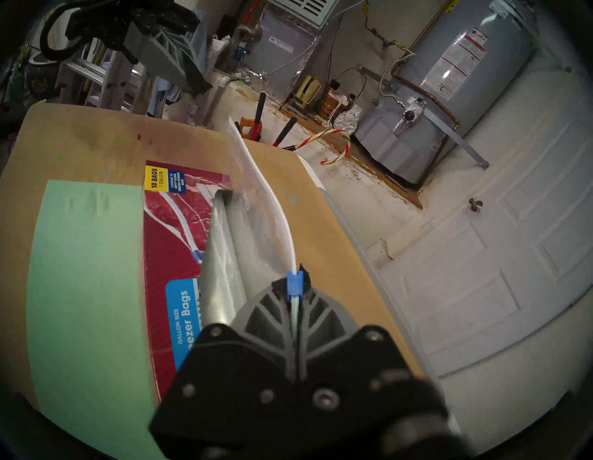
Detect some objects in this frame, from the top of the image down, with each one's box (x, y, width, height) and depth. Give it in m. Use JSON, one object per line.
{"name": "gray water heater", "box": [355, 0, 183, 185], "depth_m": 1.025}
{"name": "crumpled aluminum foil", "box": [334, 105, 28, 30], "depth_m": 1.496}

